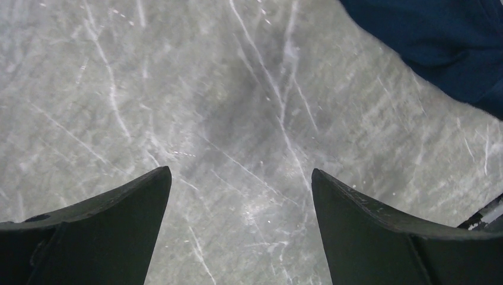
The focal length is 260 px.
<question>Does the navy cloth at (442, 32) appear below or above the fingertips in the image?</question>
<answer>Above.</answer>
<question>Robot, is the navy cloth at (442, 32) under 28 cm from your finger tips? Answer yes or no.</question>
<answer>Yes.</answer>
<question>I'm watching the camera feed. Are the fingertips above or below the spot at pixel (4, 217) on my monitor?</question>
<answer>Above.</answer>
